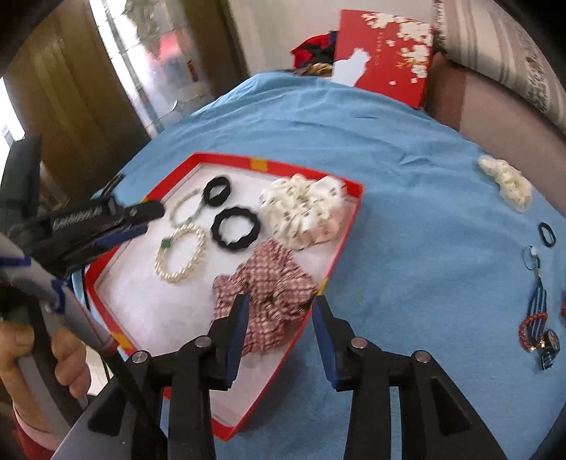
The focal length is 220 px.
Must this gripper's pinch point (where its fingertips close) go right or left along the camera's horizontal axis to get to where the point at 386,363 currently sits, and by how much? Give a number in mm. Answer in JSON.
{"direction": "right", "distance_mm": 37}

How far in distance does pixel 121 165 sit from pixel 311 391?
0.936 metres

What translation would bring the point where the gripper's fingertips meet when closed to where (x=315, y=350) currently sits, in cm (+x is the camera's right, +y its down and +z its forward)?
(2.7, 4.9, 2.7)

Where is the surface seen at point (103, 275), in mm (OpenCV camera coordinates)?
(-240, 44, 220)

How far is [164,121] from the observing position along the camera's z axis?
0.716 metres

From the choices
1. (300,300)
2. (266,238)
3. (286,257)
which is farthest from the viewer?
(266,238)

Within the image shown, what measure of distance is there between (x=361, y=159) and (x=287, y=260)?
196 mm

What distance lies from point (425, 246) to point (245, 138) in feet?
1.081

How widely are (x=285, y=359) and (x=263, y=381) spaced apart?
2.6 centimetres

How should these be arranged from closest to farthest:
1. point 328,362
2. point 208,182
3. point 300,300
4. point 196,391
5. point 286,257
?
1. point 196,391
2. point 328,362
3. point 300,300
4. point 286,257
5. point 208,182

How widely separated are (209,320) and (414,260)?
200 mm

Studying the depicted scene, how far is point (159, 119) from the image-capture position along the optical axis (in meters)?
0.691

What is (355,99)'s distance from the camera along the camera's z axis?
38.2 centimetres

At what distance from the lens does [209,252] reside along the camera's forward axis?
0.706ft

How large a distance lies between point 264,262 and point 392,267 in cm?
12.0

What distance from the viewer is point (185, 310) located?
0.602ft

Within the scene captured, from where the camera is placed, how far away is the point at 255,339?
0.481ft

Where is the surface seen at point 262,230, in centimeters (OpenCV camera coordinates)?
(-1.8, -1.3, 21.8)

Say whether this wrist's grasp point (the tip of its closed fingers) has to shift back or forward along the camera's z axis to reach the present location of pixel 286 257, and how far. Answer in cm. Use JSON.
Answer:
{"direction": "forward", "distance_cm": 4.7}

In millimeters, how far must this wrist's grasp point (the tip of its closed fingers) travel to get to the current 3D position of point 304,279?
36

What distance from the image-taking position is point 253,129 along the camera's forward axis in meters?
0.372

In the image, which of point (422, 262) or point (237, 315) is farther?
point (422, 262)

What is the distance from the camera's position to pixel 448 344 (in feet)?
0.437

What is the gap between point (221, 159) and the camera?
0.293 m

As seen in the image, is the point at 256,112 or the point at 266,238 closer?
the point at 266,238

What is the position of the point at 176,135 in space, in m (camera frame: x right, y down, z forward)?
(-0.242, -0.252, 0.422)

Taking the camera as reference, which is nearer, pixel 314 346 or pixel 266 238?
pixel 314 346
